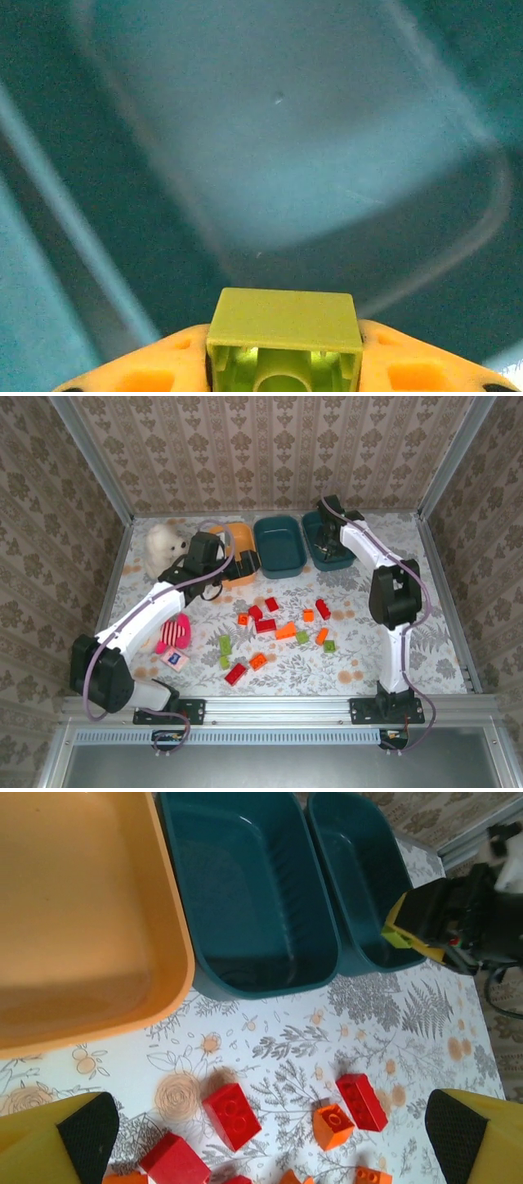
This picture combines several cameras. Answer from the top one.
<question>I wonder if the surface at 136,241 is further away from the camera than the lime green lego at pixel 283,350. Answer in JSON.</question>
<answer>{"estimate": true}</answer>
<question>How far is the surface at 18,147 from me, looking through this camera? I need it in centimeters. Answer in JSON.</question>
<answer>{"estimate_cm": 12.8}</answer>
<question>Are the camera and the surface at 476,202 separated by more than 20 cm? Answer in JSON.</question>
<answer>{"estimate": false}</answer>
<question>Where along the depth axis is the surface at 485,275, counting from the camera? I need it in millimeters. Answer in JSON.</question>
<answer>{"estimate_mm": 144}</answer>
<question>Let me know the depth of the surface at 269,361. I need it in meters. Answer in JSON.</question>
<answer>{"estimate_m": 0.075}</answer>
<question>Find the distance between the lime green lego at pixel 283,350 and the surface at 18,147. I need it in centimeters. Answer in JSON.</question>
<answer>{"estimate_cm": 11.2}</answer>
